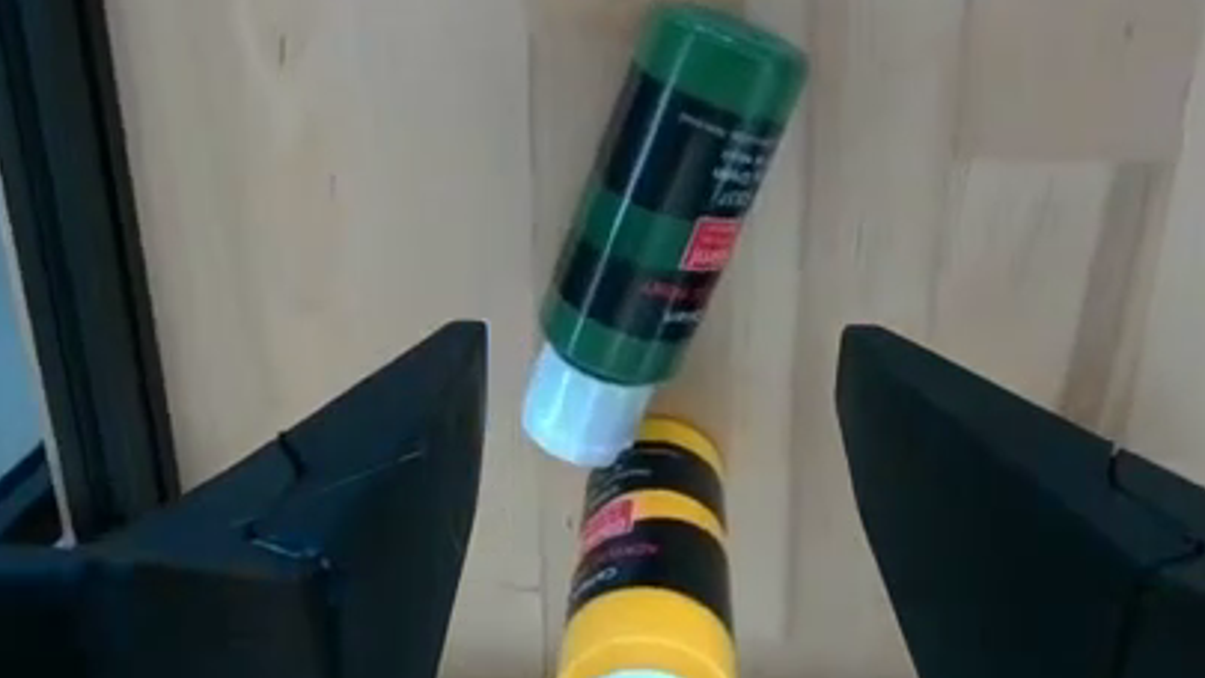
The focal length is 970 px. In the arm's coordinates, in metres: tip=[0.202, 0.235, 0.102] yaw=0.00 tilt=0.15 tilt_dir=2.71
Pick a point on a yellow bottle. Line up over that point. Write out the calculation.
Yellow bottle: pixel (644, 590)
Spot straight below the gripper: (683, 178)
Gap right in the picture ~ -0.004 m
Gap up in the picture ~ -0.073 m
Picture right, in the arm's axes = (cos(yaw), sin(yaw)) = (cos(0.00), sin(0.00)) = (1.000, 0.000)
Picture up, in the arm's axes = (-sin(yaw), cos(yaw)) = (0.000, 1.000)
Move = gap right * picture right + gap up * picture up = -0.004 * (1.000, 0.000) + (-0.073) * (0.000, 1.000) = (-0.004, -0.073) m
New position = tip + move = (0.202, 0.235) + (-0.004, -0.073) = (0.198, 0.162) m
Distance to move = sqrt((-0.004)**2 + (-0.073)**2) = 0.073 m
Lined up before moving (within 0.02 m)? 0.073 >= 0.02, so no
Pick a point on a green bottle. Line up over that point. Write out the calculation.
Green bottle: pixel (659, 218)
Spot straight below the gripper: (683, 178)
Gap right in the picture ~ -0.004 m
Gap up in the picture ~ -0.008 m
Picture right, in the arm's axes = (cos(yaw), sin(yaw)) = (cos(0.00), sin(0.00)) = (1.000, 0.000)
Picture up, in the arm's axes = (-sin(yaw), cos(yaw)) = (0.000, 1.000)
Move = gap right * picture right + gap up * picture up = -0.004 * (1.000, 0.000) + (-0.008) * (0.000, 1.000) = (-0.004, -0.008) m
New position = tip + move = (0.202, 0.235) + (-0.004, -0.008) = (0.198, 0.227) m
Distance to move = sqrt((-0.004)**2 + (-0.008)**2) = 0.009 m
Lined up before moving (within 0.02 m)? 0.009 < 0.02, so yes
